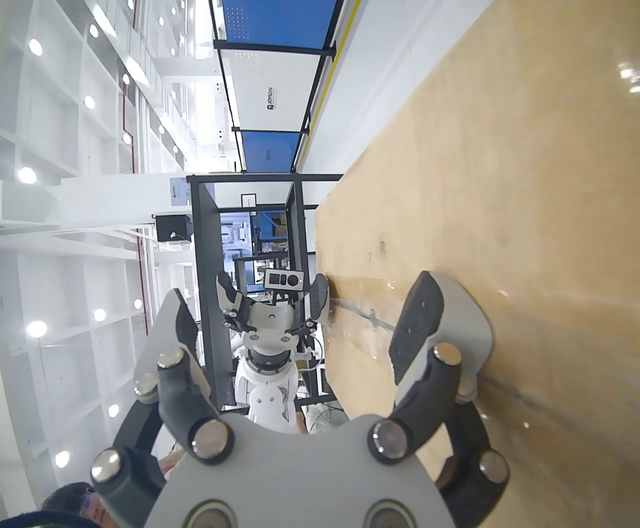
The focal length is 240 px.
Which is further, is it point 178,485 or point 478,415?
point 478,415

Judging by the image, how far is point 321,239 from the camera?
0.318 m

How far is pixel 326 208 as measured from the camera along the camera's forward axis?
11.13 inches

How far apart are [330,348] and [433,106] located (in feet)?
0.922

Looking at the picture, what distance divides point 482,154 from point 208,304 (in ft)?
2.649

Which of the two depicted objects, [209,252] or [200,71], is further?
[200,71]

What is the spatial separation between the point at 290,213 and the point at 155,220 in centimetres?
318.3

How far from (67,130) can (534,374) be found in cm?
501.9

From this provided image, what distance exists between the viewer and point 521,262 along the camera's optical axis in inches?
2.83

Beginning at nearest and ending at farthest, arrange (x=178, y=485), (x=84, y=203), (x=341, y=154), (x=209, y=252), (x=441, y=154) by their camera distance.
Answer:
(x=178, y=485) → (x=441, y=154) → (x=209, y=252) → (x=341, y=154) → (x=84, y=203)

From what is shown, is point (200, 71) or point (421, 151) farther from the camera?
point (200, 71)

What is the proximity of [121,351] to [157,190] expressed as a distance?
2.822 m

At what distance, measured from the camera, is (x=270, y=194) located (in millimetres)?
3680

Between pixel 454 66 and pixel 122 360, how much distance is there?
5380mm

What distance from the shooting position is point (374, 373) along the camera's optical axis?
0.617 feet

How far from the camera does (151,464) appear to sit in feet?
0.197

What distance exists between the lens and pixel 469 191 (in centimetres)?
8.8

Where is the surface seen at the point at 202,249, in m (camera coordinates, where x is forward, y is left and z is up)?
(0.761, 0.361, 0.030)

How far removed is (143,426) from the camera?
0.210ft

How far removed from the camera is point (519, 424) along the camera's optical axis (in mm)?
75

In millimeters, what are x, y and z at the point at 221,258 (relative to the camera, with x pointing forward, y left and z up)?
(1004, 395, 1)

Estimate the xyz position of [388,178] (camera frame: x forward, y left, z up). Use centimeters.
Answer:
(14.3, -4.3, 4.8)

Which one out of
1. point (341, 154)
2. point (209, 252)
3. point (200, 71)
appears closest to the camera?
point (209, 252)
